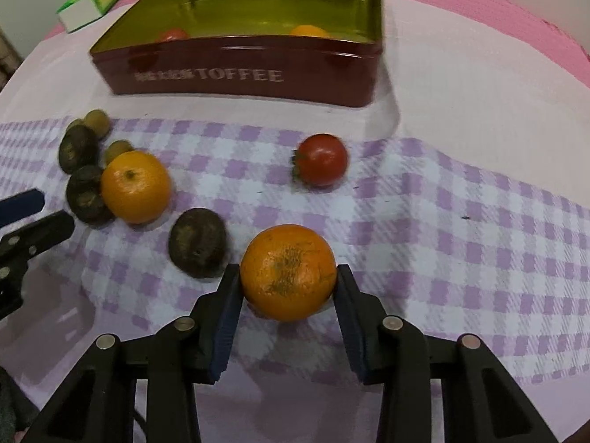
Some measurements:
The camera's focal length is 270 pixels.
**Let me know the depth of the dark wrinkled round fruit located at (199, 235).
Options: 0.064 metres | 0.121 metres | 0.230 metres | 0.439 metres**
0.121 metres

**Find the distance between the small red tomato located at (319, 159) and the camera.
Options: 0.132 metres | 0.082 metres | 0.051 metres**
0.132 metres

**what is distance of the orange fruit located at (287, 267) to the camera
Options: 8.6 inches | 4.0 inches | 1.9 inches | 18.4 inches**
4.0 inches

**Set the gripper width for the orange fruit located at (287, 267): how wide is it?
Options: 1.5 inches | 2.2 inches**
1.5 inches

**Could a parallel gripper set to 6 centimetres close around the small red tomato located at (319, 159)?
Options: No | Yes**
Yes

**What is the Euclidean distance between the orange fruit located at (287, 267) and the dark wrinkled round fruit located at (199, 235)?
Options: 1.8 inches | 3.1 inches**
1.8 inches

